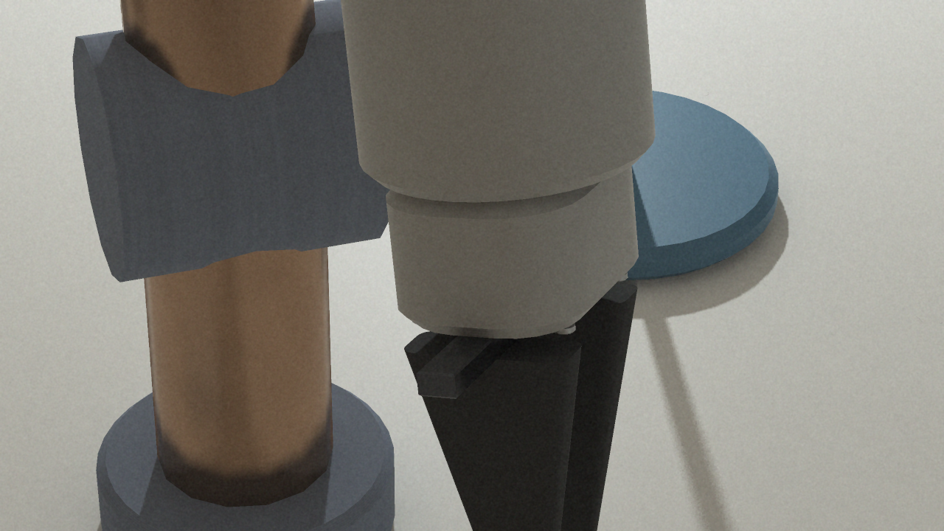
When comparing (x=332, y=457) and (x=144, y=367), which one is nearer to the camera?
(x=332, y=457)

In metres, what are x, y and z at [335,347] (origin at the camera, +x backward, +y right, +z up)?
(-1.185, -0.060, -0.036)

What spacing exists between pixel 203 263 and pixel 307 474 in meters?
0.116

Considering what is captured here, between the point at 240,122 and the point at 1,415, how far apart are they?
26.1cm

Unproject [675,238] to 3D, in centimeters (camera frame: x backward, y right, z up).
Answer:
(-122.5, 9.3, 1.2)

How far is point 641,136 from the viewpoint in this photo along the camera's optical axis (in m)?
0.604

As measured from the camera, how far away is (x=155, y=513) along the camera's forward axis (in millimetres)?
1038

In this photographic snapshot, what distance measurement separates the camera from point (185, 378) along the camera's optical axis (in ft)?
3.319

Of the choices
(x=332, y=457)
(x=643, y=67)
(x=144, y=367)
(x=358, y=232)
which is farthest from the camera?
(x=144, y=367)

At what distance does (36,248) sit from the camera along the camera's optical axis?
1.246m

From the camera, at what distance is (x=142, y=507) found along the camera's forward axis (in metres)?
1.041

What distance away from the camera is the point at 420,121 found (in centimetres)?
58.8

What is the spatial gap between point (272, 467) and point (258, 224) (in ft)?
0.393

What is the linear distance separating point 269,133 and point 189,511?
175 mm

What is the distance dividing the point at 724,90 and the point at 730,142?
3.15 inches

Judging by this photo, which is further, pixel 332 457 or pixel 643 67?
pixel 332 457

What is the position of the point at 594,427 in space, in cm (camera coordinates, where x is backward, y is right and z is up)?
(-65.2, 3.0, -3.9)

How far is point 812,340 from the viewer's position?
3.912ft

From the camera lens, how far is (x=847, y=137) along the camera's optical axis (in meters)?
1.330

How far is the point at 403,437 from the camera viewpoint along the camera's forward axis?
3.718 ft

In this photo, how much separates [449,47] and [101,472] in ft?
1.703

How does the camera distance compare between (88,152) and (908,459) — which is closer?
(88,152)

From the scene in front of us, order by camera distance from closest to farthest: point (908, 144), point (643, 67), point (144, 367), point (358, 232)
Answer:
point (643, 67), point (358, 232), point (144, 367), point (908, 144)
